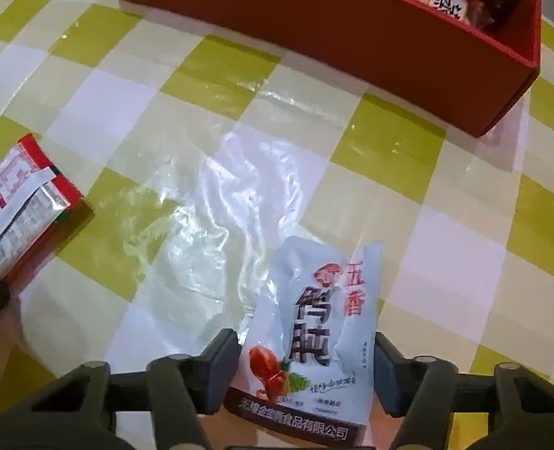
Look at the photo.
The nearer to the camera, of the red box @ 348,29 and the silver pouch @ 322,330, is the silver pouch.
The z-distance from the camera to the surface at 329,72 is 22.4 centimetres.
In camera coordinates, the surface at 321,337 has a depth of 13.7 centimetres.
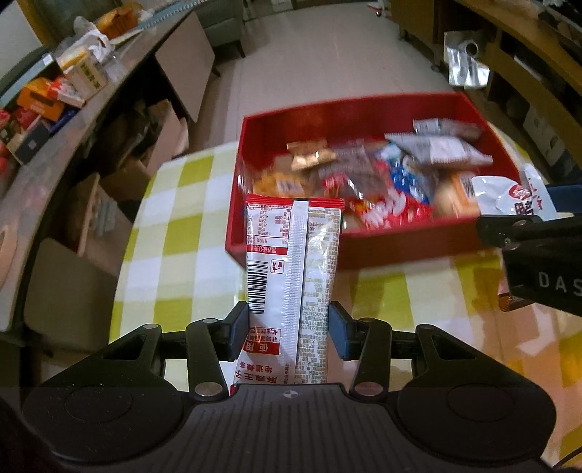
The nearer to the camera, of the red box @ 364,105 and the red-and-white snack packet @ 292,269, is the red-and-white snack packet.
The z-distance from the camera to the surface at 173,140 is 62.7 centimetres.
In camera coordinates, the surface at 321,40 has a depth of 110.9 centimetres.
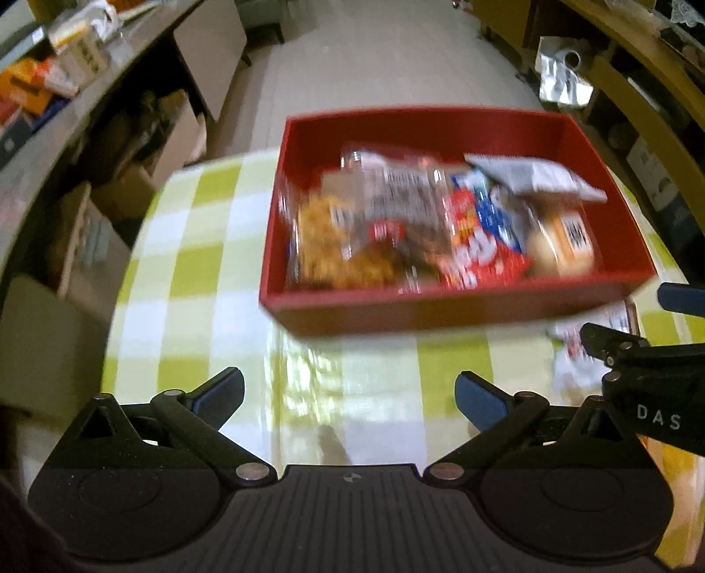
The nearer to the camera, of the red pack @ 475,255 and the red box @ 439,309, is the red box.
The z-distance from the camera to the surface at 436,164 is 28.0 centimetres.
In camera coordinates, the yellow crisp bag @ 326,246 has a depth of 21.5 centimetres.
